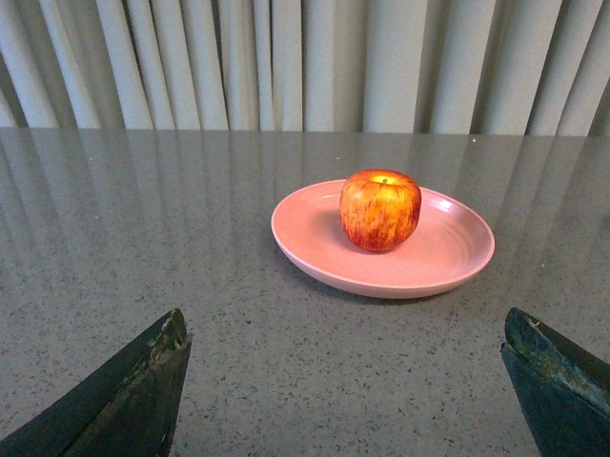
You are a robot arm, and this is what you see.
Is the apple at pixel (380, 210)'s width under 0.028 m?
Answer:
no
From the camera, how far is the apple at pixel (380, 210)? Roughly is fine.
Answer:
approx. 30 cm
